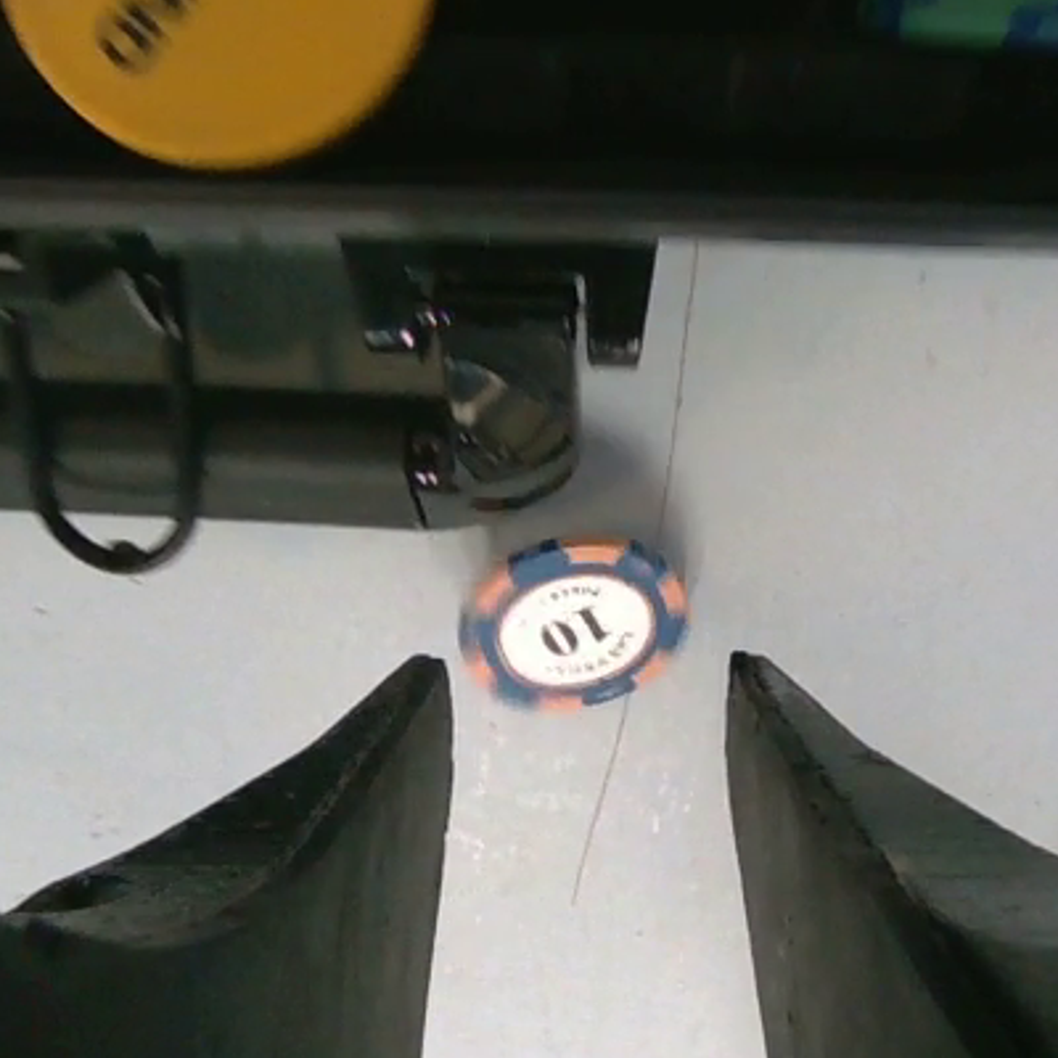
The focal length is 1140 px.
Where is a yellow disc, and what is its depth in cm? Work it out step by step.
Pixel: (220, 22)
Edges: (19, 37), (419, 37)
Size in pixels = 419 - 19 = 400 px
Physical size ~ 4.4 cm
Distance from the camera = focal length * physical size / size in pixels = 1140 * 4.4 / 400 = 12.5 cm
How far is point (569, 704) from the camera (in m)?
0.210
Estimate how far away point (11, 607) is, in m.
0.215
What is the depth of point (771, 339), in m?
0.180
